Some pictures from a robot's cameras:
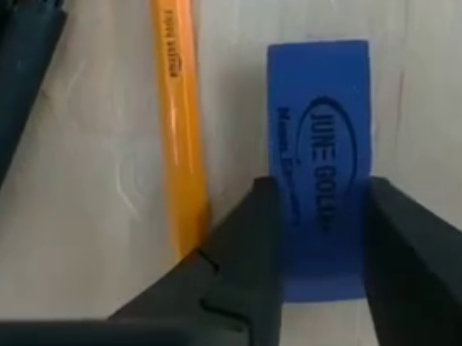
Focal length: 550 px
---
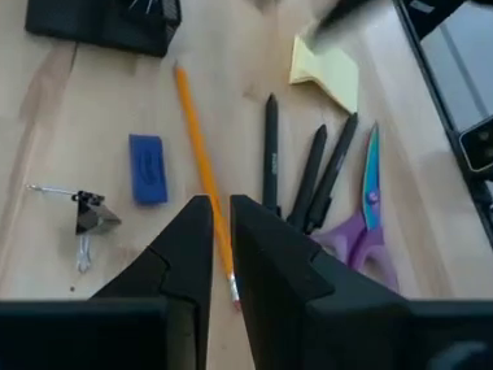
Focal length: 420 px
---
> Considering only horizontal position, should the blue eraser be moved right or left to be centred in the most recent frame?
Right
